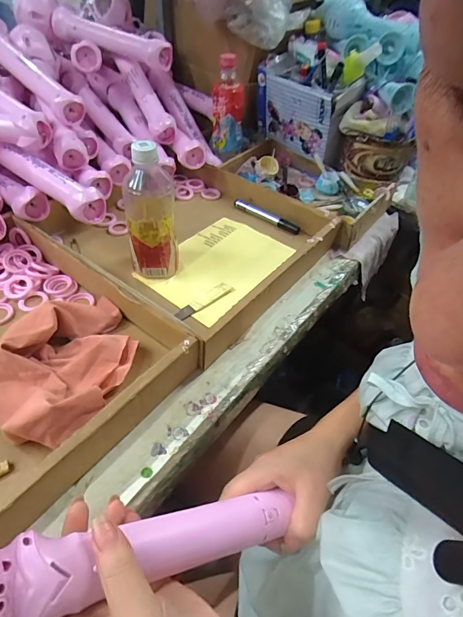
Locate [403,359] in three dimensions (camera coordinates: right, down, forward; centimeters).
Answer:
(14.4, 4.3, 31.9)

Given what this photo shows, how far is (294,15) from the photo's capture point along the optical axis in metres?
0.734

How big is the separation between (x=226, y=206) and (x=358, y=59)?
1.130 ft

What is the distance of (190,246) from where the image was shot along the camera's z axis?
2.016 ft

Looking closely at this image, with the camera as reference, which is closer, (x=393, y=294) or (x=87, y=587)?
(x=87, y=587)

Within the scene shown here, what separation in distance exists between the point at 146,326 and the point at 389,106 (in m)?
0.591

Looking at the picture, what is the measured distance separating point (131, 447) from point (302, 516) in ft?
0.603

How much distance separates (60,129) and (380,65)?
59.7 centimetres

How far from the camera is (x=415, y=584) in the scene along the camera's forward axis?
211 mm

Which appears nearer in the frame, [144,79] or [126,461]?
[126,461]

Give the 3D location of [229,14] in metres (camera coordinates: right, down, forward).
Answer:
(-0.003, -0.545, 0.704)

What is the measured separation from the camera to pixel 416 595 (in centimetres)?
20.6

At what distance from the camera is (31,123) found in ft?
1.701

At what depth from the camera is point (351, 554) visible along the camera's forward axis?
248 millimetres

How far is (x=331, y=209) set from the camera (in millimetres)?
728

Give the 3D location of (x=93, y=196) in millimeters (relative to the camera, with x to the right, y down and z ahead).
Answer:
(-184, -149, 507)

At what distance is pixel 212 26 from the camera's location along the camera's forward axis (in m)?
0.723

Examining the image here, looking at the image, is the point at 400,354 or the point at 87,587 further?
the point at 400,354

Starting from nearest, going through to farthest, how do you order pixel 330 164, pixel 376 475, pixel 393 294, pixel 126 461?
1. pixel 376 475
2. pixel 126 461
3. pixel 330 164
4. pixel 393 294

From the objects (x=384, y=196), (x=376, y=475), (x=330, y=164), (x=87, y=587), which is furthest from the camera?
(x=330, y=164)

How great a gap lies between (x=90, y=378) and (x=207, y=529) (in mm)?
212

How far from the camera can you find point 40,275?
52.4 centimetres

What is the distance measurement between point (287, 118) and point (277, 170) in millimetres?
100
